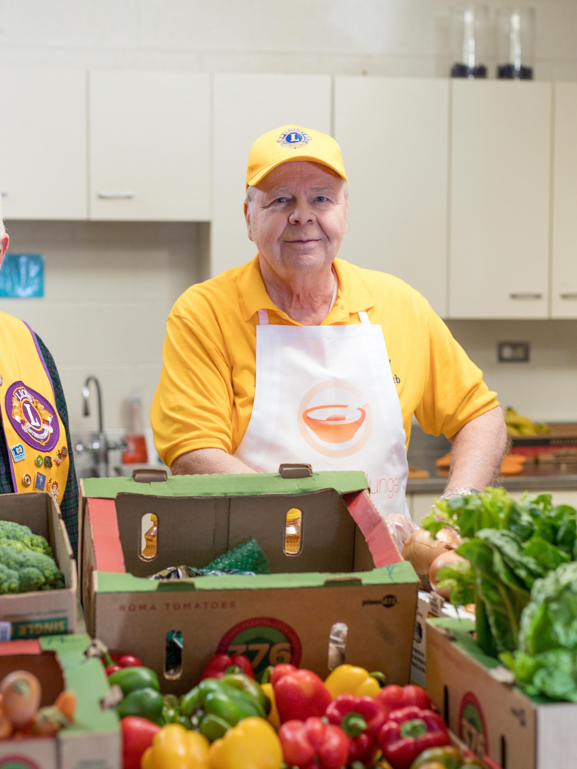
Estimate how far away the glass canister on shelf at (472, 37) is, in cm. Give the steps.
Endpoints: (470, 6), (470, 78)
True size ≈ 26.4 cm
Size in pixels = 78 - 6 = 72 px
Focal length ≈ 1000 px
Distance = focal length · true size / size in pixels = 1000 · 26.4 / 72 = 366.7 cm
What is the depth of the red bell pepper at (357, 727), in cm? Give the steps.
Endpoints: (354, 694), (354, 761)
True size ≈ 7.2 cm
Size in pixels = 761 - 694 = 67 px
Distance = focal length · true size / size in pixels = 1000 · 7.2 / 67 = 107.5 cm
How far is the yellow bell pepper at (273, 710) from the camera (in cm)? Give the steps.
Endpoints: (267, 682), (277, 731)
True size ≈ 5.6 cm
Size in pixels = √((277 - 267)² + (731 - 682)²) = 50 px
Distance = focal length · true size / size in pixels = 1000 · 5.6 / 50 = 112.0 cm
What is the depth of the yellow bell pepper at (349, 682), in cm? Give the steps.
Endpoints: (324, 683), (378, 682)
True size ≈ 6.3 cm
Size in pixels = √((378 - 324)² + (683 - 682)²) = 54 px
Distance = focal length · true size / size in pixels = 1000 · 6.3 / 54 = 116.7 cm
